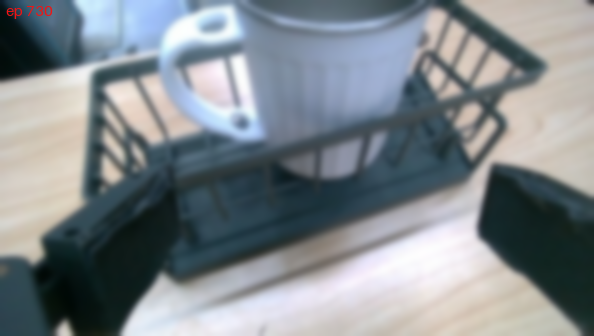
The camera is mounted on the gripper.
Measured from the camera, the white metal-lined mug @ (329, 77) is 12 centimetres away.
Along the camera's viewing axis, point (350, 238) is 21 centimetres out.
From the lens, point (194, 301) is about 19 centimetres away.
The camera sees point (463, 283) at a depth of 19 centimetres.
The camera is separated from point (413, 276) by 20 centimetres.
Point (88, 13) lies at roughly 174 centimetres from the camera.
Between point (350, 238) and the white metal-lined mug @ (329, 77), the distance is 13 centimetres.
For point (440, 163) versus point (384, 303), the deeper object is point (440, 163).
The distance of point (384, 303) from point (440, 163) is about 11 centimetres.
